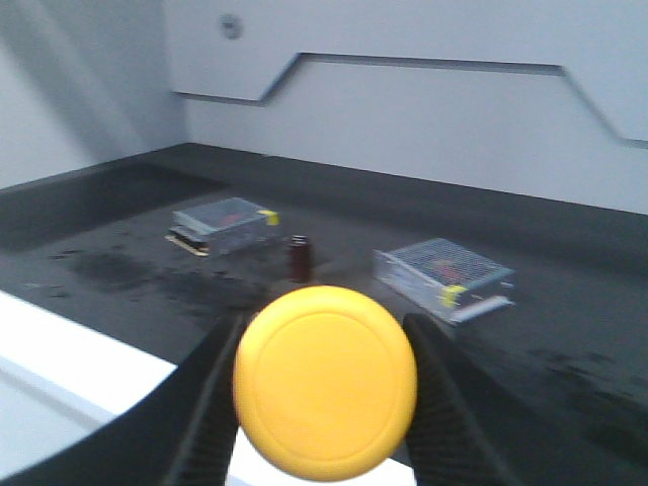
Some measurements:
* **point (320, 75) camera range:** 107.3 cm.
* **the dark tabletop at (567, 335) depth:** 52.0 cm.
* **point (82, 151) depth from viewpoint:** 105.6 cm.
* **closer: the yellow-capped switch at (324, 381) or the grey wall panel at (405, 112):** The yellow-capped switch.
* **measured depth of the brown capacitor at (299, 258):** 59.7 cm.
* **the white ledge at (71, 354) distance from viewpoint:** 43.1 cm.
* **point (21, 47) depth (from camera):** 90.9 cm.
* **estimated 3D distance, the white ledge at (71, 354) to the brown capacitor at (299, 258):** 25.9 cm.
